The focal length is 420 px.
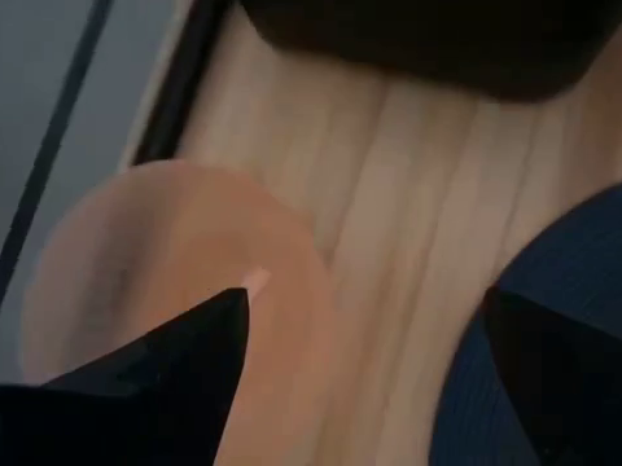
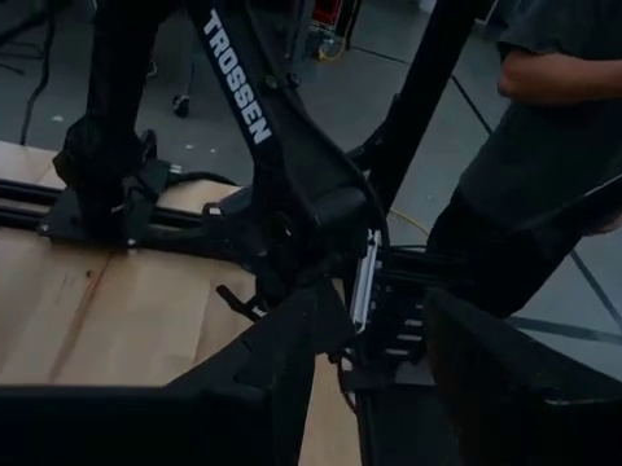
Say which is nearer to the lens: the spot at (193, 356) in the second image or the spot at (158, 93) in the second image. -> the spot at (193, 356) in the second image
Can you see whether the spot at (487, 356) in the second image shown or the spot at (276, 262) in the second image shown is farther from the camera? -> the spot at (276, 262) in the second image shown
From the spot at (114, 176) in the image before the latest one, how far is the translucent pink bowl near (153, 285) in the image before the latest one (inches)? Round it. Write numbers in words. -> three inches
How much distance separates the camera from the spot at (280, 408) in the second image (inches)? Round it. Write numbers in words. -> three inches
